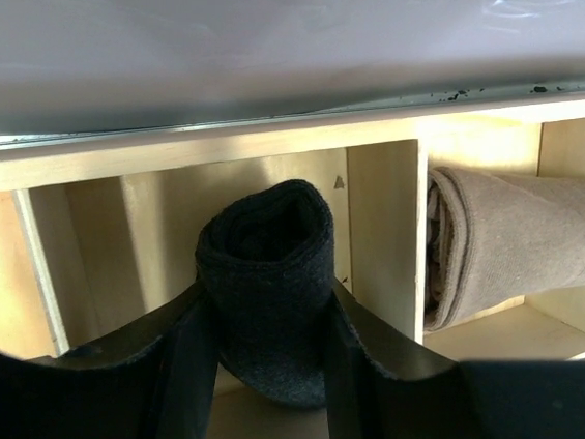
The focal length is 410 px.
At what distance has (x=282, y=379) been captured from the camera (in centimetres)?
12.4

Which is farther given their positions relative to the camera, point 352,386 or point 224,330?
point 224,330

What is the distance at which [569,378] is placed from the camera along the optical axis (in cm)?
3.2

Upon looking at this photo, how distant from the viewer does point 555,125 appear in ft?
0.642

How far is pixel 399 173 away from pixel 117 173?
87 millimetres

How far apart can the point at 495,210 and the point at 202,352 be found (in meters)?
0.112

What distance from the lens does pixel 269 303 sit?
0.108 m

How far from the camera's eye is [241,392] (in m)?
0.171

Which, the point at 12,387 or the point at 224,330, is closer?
the point at 12,387

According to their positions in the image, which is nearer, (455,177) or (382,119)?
(382,119)

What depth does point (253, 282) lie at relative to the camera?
104mm

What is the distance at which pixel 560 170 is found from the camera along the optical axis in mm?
197

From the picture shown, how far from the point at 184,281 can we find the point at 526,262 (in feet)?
0.417

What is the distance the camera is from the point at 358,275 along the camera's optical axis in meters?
0.172

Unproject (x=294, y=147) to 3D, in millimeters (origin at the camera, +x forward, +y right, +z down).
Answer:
(108, 1, -19)

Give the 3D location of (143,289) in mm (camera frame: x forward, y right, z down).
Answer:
(149, -55, 26)

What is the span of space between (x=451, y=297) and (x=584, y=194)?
2.80 inches
